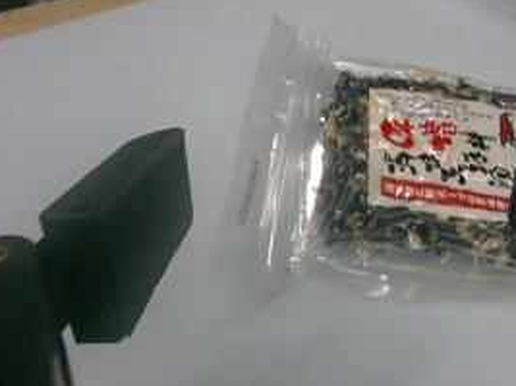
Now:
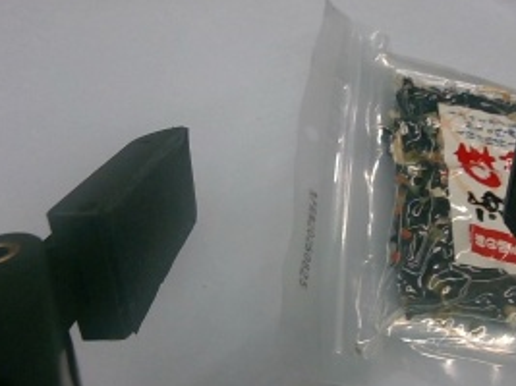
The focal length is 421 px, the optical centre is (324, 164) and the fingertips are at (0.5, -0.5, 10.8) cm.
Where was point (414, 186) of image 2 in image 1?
[340, 152]
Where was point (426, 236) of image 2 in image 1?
[346, 187]
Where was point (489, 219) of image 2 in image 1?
[400, 171]
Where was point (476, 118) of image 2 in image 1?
[401, 97]
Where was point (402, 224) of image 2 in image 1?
[328, 180]
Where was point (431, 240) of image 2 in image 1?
[350, 190]
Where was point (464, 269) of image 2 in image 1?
[374, 208]
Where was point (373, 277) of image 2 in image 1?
[301, 218]
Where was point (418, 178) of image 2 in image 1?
[344, 146]
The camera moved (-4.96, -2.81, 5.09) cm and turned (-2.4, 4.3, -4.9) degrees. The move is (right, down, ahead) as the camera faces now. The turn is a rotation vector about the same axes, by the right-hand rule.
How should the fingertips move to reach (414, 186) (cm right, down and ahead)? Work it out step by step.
Match in image 1: (340, 152)
Lens distortion: small
Corrected for the turn = (340, 152) rotated by (2.4, -4.3, 4.9) degrees = (310, 134)
Disparity in x = 310 − 414 = -104 px
Pixels from centre = 310 − 324 = -14 px
Depth = (focal length × move right − pixels from centre × move ahead) / disparity = (421 × (-4.96) − (-14) × 5.09) / (-104) = (-2088.16 − (-71.26)) / (-104) = -2016.9 / (-104) = 19.4 cm
Right of the camera = (x − centre x) × depth / focal length = (414 − 324) × 19.4 / 421 = 4.1 cm
Down from the camera = (y − centre y) × depth / focal length = (186 − 164) × 19.4 / 421 = 1.0 cm
Offset = (right, down, depth) − fingertips = (4.1, 1.0, 19.4) − (0.5, -0.5, 10.8) = (3.6, 1.5, 8.6) cm
If I closed now, would that point be between the fingertips? no
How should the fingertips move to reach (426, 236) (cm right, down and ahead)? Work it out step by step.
Match in image 1: (346, 187)
Lens distortion: small
Corrected for the turn = (346, 187) rotated by (2.4, -4.3, 4.9) degrees = (313, 170)
Disparity in x = 313 − 426 = -113 px
Pixels from centre = 313 − 324 = -11 px
Depth = (focal length × move right − pixels from centre × move ahead) / disparity = (421 × (-4.96) − (-11) × 5.09) / (-113) = (-2088.16 − (-55.99)) / (-113) = -2032.17 / (-113) = 18.0 cm
Right of the camera = (x − centre x) × depth / focal length = (426 − 324) × 18.0 / 421 = 4.4 cm
Down from the camera = (y − centre y) × depth / focal length = (236 − 164) × 18.0 / 421 = 3.1 cm
Offset = (right, down, depth) − fingertips = (4.4, 3.1, 18.0) − (0.5, -0.5, 10.8) = (3.9, 3.6, 7.2) cm
If I closed now, would that point be between the fingertips? no
